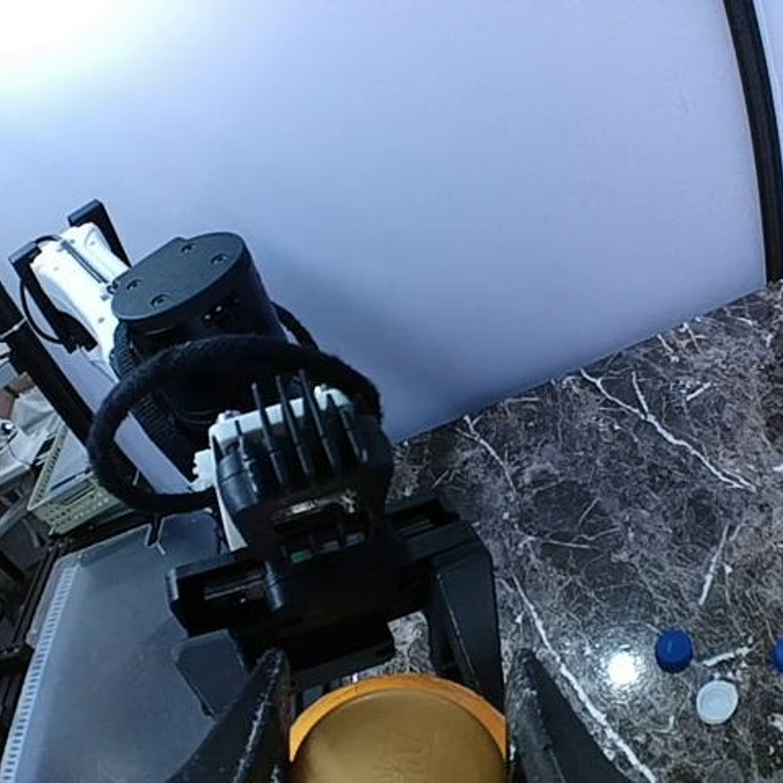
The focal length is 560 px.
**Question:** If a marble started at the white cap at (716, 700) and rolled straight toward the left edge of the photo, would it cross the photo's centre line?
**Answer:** Yes.

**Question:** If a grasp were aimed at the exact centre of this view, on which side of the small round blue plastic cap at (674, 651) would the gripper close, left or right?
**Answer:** Left.

